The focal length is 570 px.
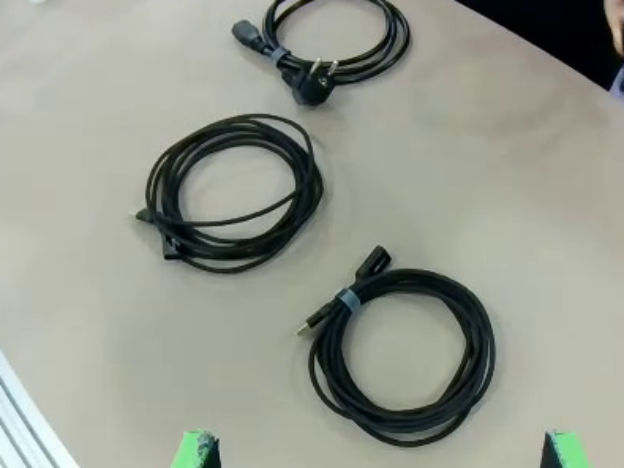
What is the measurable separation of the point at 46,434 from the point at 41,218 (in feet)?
0.812

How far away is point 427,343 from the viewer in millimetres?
428

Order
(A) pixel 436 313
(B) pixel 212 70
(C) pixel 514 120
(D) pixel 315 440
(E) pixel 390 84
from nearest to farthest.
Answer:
(D) pixel 315 440 < (A) pixel 436 313 < (C) pixel 514 120 < (E) pixel 390 84 < (B) pixel 212 70

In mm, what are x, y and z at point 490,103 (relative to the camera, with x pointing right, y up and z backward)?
(171, 130, -531)

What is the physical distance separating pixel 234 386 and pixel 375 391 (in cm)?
11.0

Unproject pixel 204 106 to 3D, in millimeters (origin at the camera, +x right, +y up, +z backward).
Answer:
(-111, 132, -577)

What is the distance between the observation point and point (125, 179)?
0.548m

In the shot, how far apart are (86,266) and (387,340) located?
285 mm

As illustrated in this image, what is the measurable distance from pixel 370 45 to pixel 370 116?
10.1 cm

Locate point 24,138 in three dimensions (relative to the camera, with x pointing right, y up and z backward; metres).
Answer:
(-0.333, 0.117, -0.603)

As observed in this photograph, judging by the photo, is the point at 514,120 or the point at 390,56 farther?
the point at 390,56

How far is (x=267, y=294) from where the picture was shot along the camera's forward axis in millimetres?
467

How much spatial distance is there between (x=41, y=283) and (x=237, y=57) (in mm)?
310

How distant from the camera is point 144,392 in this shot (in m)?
0.442

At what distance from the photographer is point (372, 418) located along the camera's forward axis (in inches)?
15.60

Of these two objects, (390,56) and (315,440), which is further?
(390,56)

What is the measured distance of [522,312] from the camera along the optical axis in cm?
42.9

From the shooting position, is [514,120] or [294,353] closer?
[294,353]

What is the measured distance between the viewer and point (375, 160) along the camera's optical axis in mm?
515

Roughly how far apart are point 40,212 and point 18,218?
0.029m

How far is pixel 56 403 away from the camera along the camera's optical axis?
1.469ft

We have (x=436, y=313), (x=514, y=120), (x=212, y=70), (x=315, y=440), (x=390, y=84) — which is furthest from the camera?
(x=212, y=70)

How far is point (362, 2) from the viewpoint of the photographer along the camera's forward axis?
62.4 centimetres
